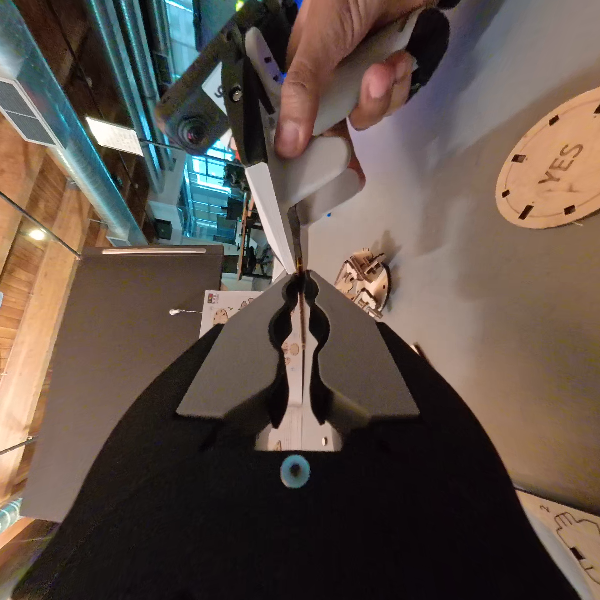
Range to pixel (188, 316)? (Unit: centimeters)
44 centimeters.
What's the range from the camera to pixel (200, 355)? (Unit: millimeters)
81 millimeters.
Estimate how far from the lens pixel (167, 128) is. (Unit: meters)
0.20 meters.
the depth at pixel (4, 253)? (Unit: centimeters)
266 centimeters.
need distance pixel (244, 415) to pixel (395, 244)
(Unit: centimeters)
19 centimeters.
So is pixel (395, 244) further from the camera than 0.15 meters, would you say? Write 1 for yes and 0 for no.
1
